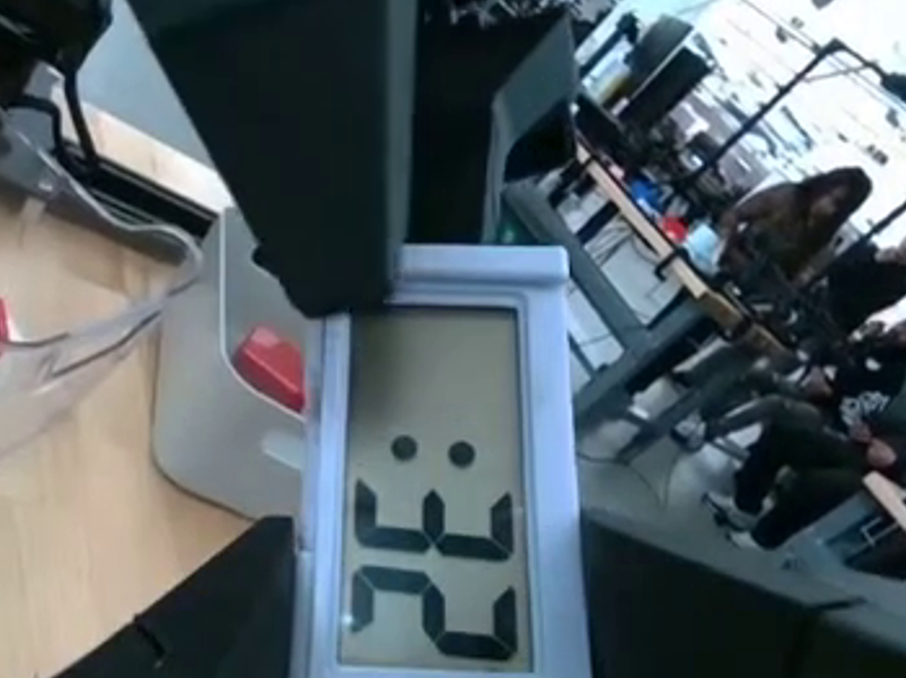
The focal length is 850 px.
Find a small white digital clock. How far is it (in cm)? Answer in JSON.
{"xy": [441, 617], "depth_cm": 9.5}
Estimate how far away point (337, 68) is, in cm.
9.0
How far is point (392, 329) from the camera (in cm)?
10.8
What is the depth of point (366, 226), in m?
0.09
